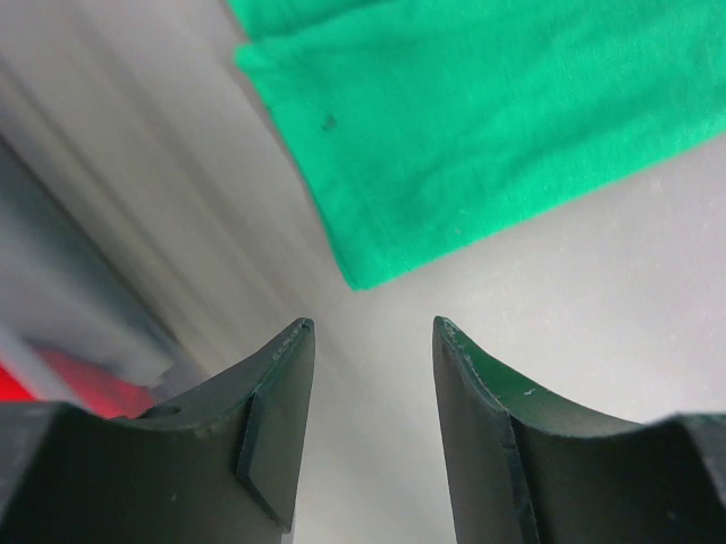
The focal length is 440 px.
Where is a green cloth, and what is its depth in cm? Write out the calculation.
Position in the image: (439, 121)
Opposite edges: (286, 143), (699, 143)
Apparent size = 699 - 286 = 413 px
Actual size ≈ 15.8 cm
Depth = focal length * actual size / apparent size = 440 * 15.8 / 413 = 16.8 cm
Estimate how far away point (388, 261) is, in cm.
19.3
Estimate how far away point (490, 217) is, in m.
0.18
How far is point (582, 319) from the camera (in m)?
0.20
